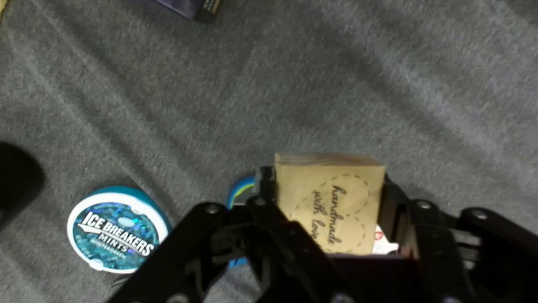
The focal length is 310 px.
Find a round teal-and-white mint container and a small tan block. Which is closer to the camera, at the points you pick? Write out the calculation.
Round teal-and-white mint container: at (120, 235), depth ≈ 24.4 cm
Small tan block: at (331, 210), depth ≈ 14.3 cm
Comparison: 14.3 < 24.4
Closer: small tan block
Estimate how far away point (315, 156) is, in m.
0.15
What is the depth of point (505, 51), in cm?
21.7
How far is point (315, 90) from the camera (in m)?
0.22
